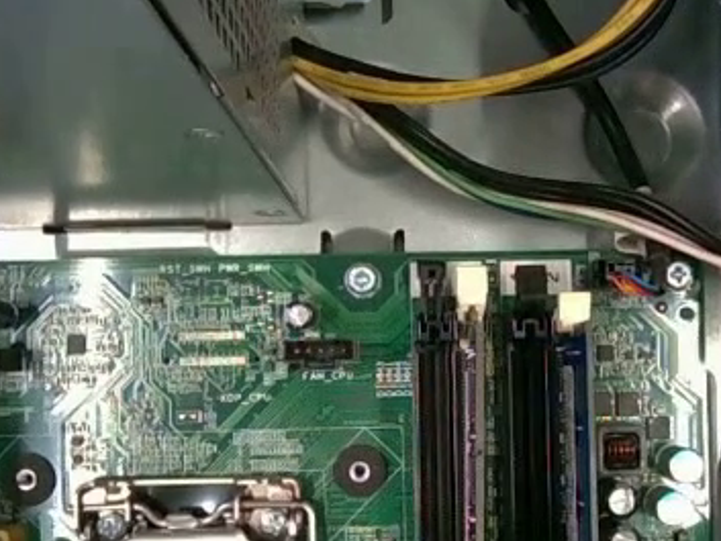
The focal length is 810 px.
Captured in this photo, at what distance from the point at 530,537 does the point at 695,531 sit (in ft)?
0.138

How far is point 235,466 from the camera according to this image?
18.3 centimetres

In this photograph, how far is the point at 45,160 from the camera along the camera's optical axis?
0.140m

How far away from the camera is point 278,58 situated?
0.161 metres

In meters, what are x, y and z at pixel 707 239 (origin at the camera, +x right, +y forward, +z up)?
(0.076, 0.173, 0.007)

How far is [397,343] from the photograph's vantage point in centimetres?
18.4

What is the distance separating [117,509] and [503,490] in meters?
0.086

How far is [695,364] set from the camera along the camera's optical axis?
0.181m

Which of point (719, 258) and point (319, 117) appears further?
point (319, 117)

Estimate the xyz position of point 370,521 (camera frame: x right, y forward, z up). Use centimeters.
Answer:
(0.2, 18.0, -5.7)

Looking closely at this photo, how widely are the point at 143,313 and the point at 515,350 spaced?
8.5cm

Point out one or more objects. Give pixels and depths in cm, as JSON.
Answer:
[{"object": "motherboard", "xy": [184, 405], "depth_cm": 18.5}]

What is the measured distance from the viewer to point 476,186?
0.181 m

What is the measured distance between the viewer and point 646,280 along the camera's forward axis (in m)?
0.177

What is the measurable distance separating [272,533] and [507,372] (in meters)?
0.064

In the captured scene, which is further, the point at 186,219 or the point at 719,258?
the point at 186,219

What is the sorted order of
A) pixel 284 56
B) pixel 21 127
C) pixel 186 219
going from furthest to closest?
1. pixel 186 219
2. pixel 284 56
3. pixel 21 127

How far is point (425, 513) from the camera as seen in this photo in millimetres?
170
